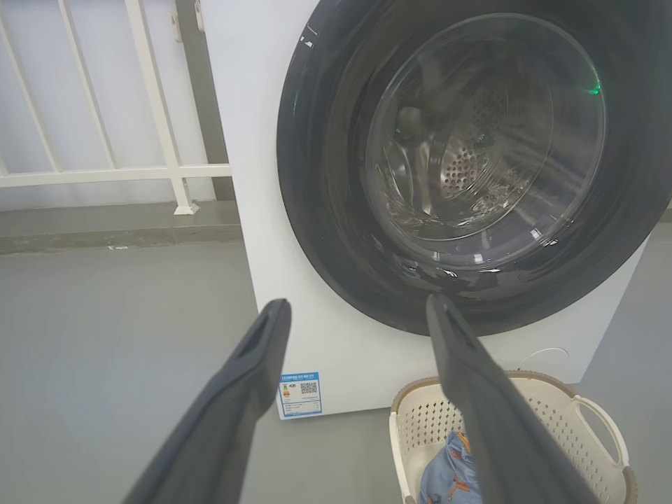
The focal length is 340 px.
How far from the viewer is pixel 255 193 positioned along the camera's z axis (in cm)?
40.3

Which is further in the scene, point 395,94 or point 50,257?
point 50,257

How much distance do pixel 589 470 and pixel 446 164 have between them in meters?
0.459

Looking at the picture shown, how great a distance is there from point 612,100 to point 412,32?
0.245m

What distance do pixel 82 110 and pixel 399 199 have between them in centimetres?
98.6

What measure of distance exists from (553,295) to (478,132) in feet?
0.821

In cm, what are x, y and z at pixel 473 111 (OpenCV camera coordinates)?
(17.0, -17.4, 40.9)

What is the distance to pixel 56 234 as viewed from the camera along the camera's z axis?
1059 mm

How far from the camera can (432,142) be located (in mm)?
429

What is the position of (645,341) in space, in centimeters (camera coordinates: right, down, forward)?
(72.4, 21.3, 73.2)

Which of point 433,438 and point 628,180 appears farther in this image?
point 433,438

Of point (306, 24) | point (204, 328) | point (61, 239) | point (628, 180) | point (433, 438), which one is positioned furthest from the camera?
point (61, 239)

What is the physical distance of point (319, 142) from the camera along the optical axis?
1.177 feet

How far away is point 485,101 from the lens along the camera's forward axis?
40.1 centimetres

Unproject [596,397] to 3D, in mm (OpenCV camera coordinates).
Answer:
(499, 283, 616)

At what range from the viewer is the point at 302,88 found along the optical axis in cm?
32.6

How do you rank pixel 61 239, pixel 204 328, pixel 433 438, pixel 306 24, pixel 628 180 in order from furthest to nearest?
pixel 61 239, pixel 204 328, pixel 433 438, pixel 628 180, pixel 306 24

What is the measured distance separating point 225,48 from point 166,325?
70.6cm

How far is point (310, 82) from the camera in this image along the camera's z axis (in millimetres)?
324

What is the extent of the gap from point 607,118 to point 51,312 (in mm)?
1196

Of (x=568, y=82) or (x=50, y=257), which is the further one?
(x=50, y=257)

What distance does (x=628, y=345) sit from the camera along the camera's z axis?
0.724 metres

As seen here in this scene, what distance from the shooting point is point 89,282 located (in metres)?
1.008
